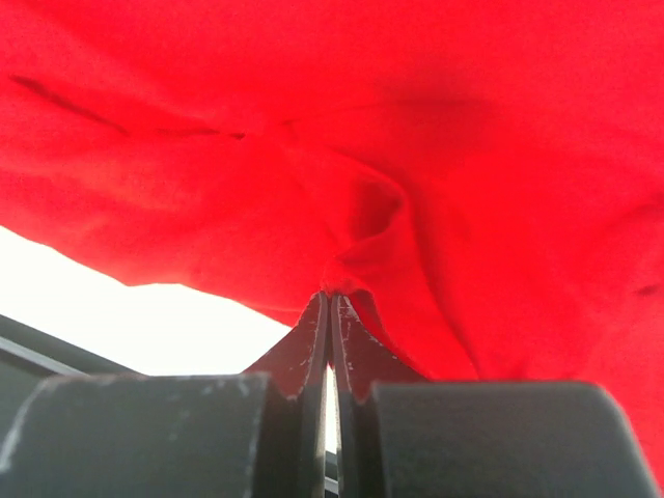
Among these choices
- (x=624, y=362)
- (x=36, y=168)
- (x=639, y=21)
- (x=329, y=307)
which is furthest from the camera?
(x=36, y=168)

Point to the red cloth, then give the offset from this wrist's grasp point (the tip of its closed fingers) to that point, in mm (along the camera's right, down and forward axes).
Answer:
(310, 125), offset (-9, -78, 39)

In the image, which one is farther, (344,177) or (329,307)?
(344,177)

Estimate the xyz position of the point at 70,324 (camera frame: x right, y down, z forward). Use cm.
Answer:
(-17.2, 4.5, 26.2)

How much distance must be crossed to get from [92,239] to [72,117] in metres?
0.066

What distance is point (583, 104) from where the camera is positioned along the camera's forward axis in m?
0.159

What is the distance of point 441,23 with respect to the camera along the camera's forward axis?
0.159 meters

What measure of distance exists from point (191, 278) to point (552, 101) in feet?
0.626

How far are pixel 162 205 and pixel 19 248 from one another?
120mm

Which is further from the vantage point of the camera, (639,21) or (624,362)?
(624,362)

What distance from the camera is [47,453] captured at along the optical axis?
0.100 feet

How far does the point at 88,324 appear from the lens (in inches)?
10.16

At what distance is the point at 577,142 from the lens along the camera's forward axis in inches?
6.46

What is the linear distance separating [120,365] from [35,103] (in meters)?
0.162

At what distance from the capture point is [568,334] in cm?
18.0

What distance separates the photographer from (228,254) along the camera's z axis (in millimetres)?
208

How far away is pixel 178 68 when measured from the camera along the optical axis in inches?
7.58

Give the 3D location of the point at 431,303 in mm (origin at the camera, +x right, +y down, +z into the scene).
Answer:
(46, 23, 191)
